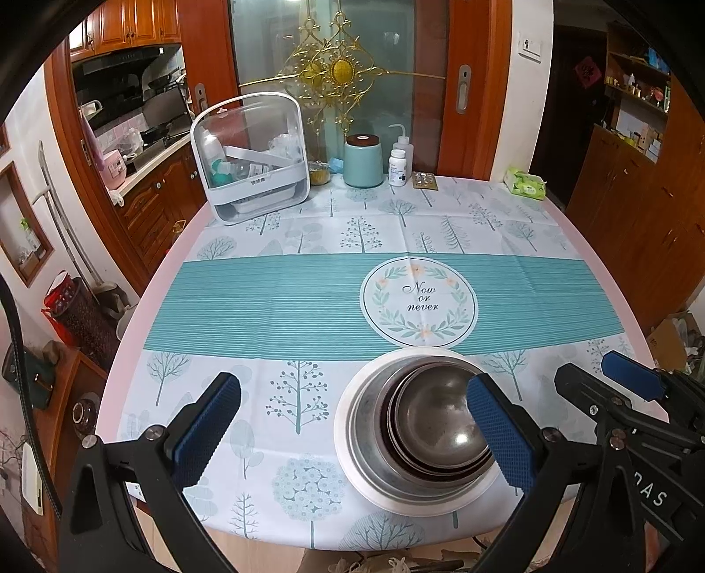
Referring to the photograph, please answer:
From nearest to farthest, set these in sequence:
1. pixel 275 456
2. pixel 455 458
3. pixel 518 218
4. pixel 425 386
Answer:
1. pixel 455 458
2. pixel 425 386
3. pixel 275 456
4. pixel 518 218

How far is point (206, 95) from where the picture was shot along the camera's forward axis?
0.561m

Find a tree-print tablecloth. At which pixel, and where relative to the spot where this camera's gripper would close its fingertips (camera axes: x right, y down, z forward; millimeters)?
(308,290), offset (-73, -49, 334)

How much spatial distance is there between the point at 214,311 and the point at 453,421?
1.345 ft

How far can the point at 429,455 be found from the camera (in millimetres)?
214

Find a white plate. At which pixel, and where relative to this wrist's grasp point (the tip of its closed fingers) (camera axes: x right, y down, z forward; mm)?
(352,475), offset (2, 163, 127)

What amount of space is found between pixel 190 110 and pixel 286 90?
164.3 cm

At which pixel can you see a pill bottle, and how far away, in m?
[397,167], 0.667 m

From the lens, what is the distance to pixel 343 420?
0.301 meters

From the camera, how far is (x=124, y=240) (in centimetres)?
96.6

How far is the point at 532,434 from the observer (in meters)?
0.064

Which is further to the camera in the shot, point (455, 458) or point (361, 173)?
point (361, 173)

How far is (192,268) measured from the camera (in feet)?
1.692

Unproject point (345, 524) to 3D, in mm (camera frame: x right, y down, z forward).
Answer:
(-7, 258, 232)

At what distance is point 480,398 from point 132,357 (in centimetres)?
53.5

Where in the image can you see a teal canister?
(363,160)

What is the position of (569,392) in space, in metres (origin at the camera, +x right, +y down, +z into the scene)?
(0.119, 0.050, 0.105)

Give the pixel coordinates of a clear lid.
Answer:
(250, 159)

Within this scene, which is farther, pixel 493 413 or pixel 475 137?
pixel 475 137

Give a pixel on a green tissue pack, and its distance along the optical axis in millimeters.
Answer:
[526,183], 687 millimeters

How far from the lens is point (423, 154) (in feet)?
2.501

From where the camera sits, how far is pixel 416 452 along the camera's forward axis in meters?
0.218

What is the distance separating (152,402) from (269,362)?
214 millimetres
